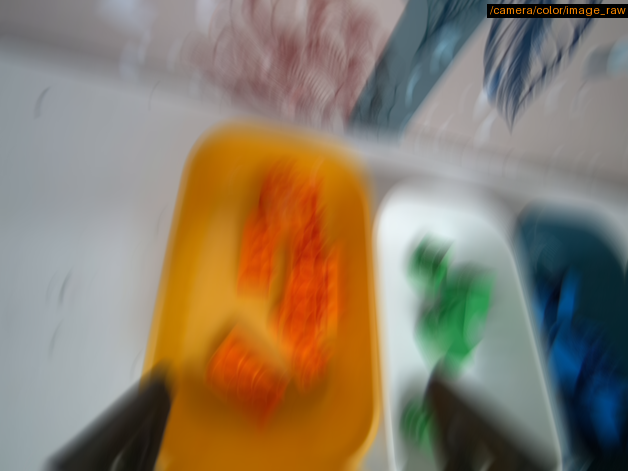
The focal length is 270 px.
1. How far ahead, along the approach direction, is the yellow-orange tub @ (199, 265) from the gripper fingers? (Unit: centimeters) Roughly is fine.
15 cm
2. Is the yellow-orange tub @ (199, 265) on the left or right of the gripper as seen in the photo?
Left
